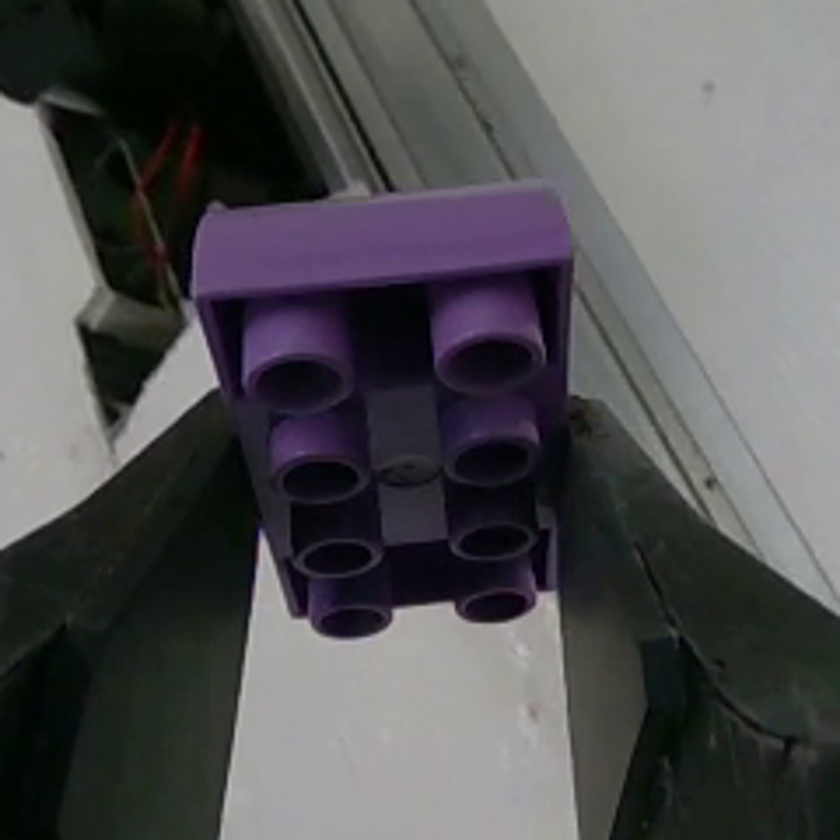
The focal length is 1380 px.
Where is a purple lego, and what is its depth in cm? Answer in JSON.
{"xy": [386, 337], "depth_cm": 12.2}
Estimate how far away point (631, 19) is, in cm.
42.3
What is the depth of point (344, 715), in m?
0.417
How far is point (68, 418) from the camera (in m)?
0.540
